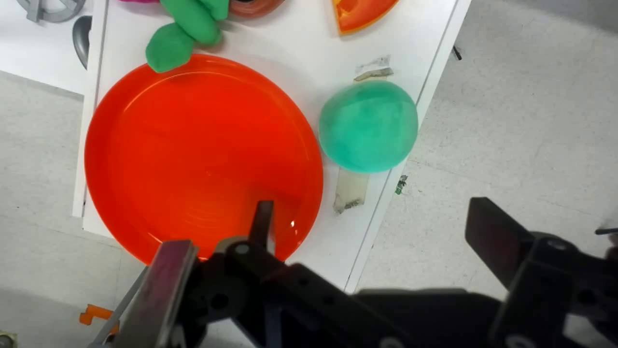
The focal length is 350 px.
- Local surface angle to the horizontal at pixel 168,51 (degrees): 26
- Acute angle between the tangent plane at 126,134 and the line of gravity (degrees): 84
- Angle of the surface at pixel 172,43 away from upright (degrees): 60
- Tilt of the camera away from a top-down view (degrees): 16
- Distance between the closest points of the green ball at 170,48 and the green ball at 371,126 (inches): 3.8
